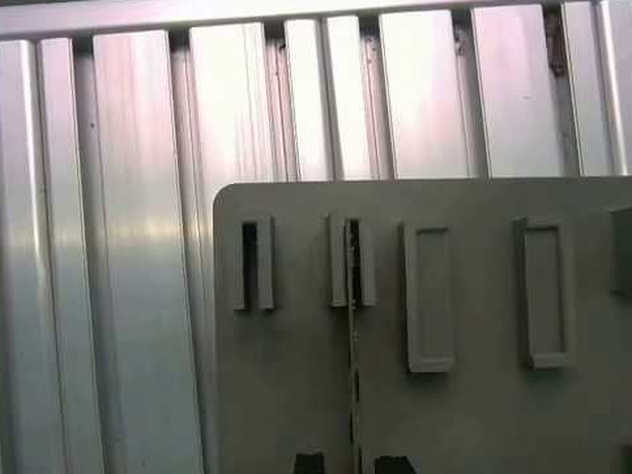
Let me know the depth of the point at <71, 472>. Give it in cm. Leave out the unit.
19.9

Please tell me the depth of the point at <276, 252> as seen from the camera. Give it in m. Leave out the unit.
0.203

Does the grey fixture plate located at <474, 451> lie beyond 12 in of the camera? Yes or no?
no

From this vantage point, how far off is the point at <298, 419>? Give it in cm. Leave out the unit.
19.6

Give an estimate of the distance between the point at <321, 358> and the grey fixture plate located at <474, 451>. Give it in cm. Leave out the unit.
7.1

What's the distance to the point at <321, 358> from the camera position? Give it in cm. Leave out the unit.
19.9

